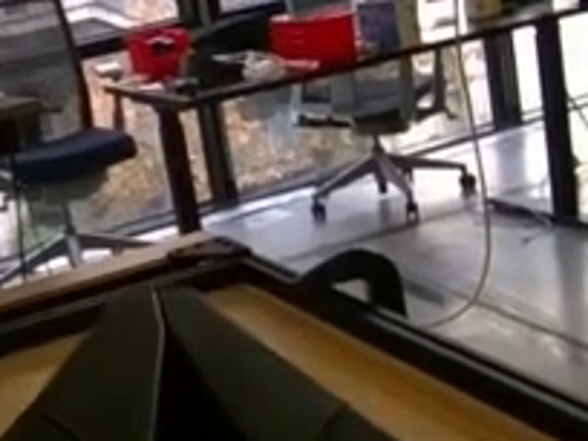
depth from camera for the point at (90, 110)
Along the camera's viewing axis, the point at (90, 110) is 369.9 cm out.
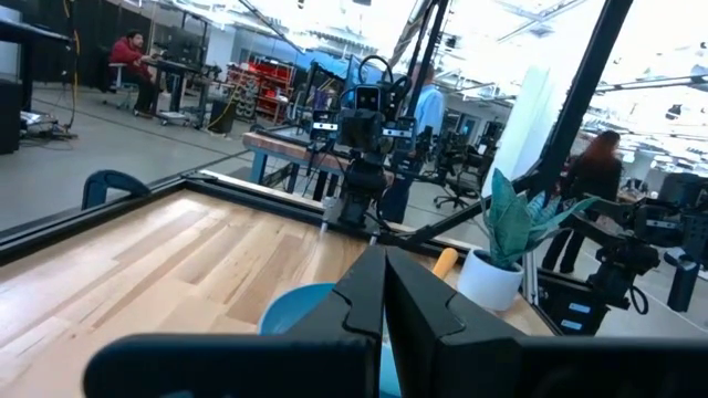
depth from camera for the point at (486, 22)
Along the camera's viewing axis, the point at (486, 22) is 434.9 cm out.
